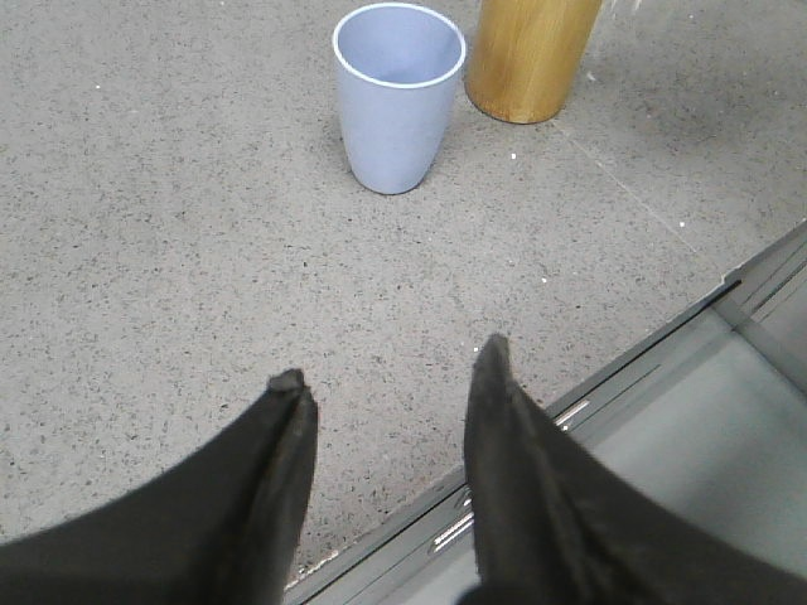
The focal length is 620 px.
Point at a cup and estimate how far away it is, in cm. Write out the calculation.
Location: (399, 51)
Endpoints: (338, 98), (453, 98)
Size in the image = 453 - 338 = 115 px
True size ≈ 6.8 cm
Depth = focal length · true size / size in the image = 620 · 6.8 / 115 = 36.7 cm
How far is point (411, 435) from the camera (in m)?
0.340
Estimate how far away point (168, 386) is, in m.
0.346
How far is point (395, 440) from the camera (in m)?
0.338
